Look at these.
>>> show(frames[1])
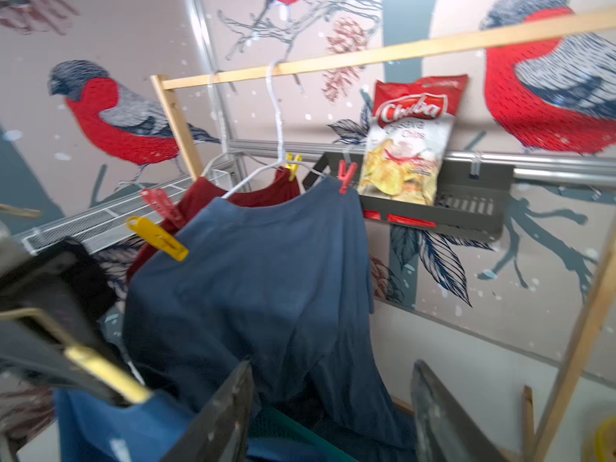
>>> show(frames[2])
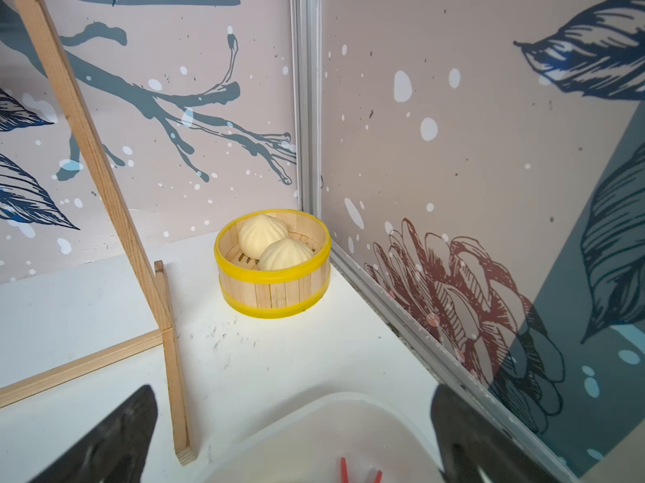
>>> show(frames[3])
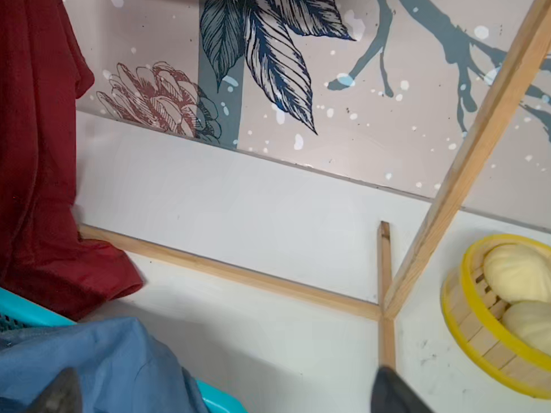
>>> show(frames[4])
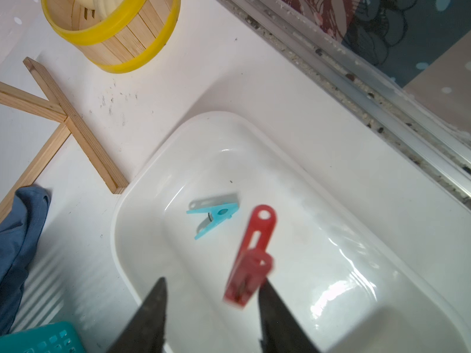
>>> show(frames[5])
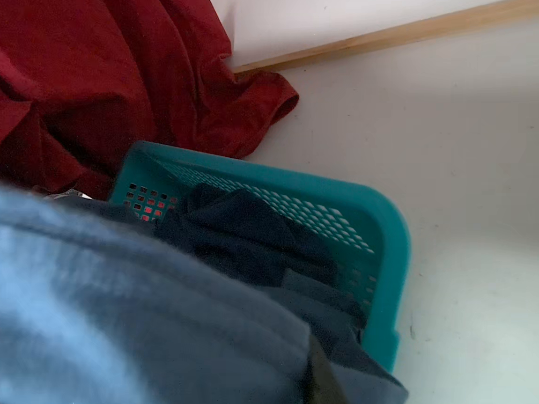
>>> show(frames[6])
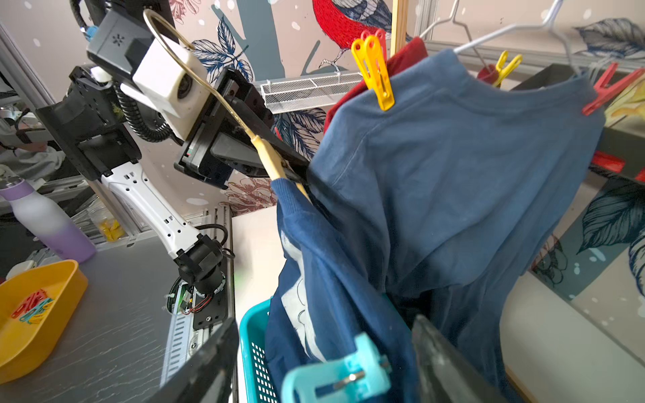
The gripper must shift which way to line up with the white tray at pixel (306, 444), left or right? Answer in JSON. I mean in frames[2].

{"result": "right"}

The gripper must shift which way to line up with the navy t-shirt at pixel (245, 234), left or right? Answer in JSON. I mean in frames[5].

{"result": "left"}

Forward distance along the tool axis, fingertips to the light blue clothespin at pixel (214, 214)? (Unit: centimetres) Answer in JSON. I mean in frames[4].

{"result_cm": 10.5}

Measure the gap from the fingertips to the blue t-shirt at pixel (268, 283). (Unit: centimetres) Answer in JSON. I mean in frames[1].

{"result_cm": 28.6}

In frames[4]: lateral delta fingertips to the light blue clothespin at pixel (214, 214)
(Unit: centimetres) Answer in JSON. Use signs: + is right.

{"right_cm": 0.3}

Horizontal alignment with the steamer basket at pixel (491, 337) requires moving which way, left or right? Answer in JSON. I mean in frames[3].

{"result": "right"}

